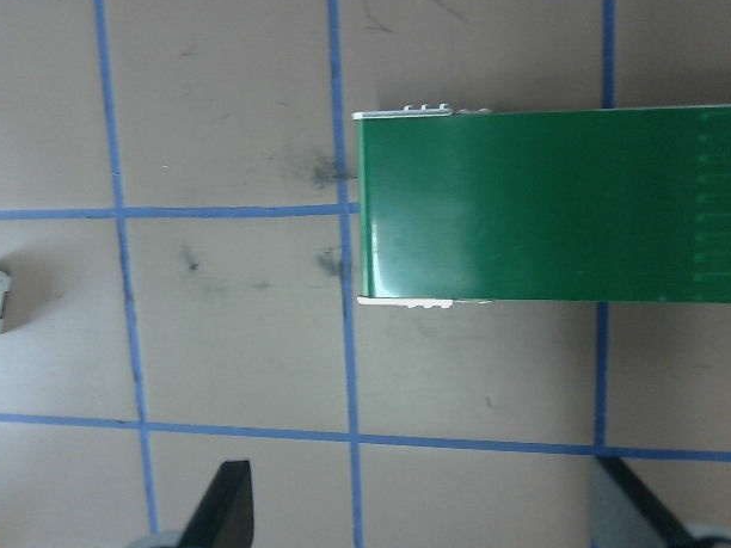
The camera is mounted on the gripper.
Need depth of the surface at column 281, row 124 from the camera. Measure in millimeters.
Roughly 539 mm

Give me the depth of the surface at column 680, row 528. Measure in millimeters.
Roughly 110 mm

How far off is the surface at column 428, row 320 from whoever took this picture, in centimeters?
Roughly 54.1 cm

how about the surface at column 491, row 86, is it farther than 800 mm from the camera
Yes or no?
No

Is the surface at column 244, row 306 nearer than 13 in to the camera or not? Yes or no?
No

